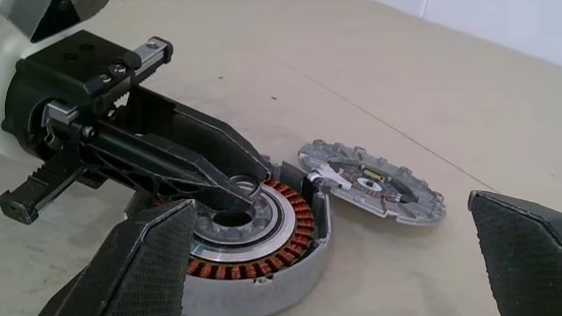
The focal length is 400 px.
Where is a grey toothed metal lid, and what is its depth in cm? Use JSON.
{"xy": [359, 177], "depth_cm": 23.0}
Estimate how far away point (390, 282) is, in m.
0.186
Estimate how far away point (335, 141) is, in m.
0.295
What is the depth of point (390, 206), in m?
0.206
